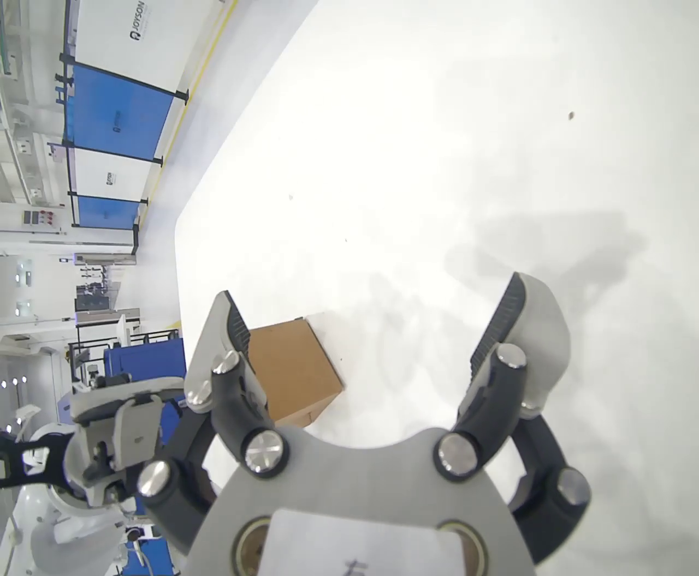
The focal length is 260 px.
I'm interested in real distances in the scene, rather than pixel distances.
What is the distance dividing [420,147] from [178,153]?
14.644ft

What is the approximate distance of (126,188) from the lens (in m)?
4.086

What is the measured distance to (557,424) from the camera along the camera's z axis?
0.438 feet

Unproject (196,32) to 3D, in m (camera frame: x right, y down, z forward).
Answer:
(-1.692, -2.534, 2.469)

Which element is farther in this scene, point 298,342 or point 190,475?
point 298,342

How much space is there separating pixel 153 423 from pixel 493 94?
32.9 centimetres

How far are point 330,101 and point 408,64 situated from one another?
0.288ft

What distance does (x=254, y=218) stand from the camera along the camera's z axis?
359 mm

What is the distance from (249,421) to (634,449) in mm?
167

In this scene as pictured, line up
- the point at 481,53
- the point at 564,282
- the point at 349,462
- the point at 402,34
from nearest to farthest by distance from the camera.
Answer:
the point at 349,462 → the point at 564,282 → the point at 481,53 → the point at 402,34

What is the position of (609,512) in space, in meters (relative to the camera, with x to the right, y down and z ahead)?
(0.122, 0.115, 0.117)

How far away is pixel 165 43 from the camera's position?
2.468m

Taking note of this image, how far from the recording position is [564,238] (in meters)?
0.132

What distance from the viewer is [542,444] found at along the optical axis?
7.2 centimetres

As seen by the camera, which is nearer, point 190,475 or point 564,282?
point 190,475

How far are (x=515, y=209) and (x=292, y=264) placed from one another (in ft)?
0.725

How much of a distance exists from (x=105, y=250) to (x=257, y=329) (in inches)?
240.88

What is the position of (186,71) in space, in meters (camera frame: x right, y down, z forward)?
(-2.017, -2.405, 2.834)

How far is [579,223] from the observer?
12.7 cm

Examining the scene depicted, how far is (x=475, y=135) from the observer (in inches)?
6.30

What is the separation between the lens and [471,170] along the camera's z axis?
162 millimetres

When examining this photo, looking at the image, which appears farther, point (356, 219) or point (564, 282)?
point (356, 219)

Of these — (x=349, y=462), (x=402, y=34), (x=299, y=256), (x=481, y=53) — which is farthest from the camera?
(x=299, y=256)
